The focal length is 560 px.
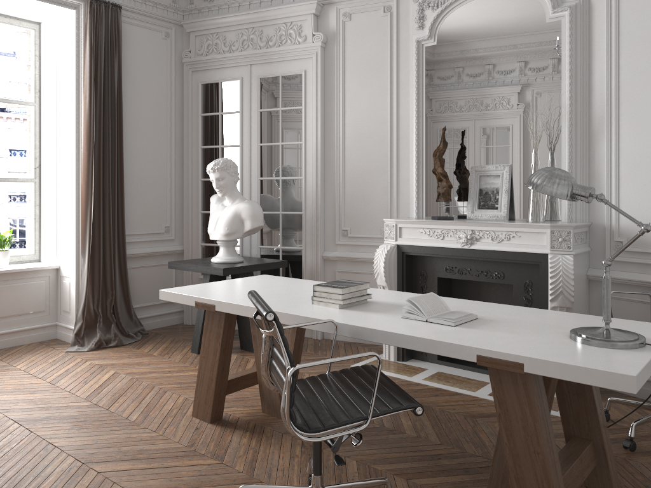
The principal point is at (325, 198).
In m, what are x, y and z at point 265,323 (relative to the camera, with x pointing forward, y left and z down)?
(2.39, 0.26, 0.53)

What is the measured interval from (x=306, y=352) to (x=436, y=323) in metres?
2.46

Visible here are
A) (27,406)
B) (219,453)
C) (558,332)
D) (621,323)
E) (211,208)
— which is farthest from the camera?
(211,208)

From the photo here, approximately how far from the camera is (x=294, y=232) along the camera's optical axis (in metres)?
5.35

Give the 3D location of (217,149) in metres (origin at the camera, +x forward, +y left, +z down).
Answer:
(5.70, 1.09, -0.50)

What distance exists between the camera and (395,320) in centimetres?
259

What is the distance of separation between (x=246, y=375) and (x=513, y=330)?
5.84 feet

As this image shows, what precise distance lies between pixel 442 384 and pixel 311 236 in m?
1.89

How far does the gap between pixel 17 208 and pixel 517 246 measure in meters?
6.91

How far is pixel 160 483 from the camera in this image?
2587 millimetres

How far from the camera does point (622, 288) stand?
3.80 m

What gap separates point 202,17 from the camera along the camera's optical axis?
5813mm

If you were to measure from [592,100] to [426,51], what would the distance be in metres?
1.42

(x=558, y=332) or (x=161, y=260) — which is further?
(x=161, y=260)

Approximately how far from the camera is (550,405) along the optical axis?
239 centimetres

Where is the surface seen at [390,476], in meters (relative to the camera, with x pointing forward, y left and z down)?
(2.64, -0.31, 1.31)

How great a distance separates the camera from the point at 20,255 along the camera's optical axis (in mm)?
5322

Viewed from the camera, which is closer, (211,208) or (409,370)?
(409,370)

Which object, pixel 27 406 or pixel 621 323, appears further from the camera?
pixel 27 406

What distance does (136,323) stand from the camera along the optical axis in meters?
5.36

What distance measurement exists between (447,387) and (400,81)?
102 inches

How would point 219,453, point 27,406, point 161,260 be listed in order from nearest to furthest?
1. point 219,453
2. point 27,406
3. point 161,260

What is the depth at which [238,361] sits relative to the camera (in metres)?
4.52
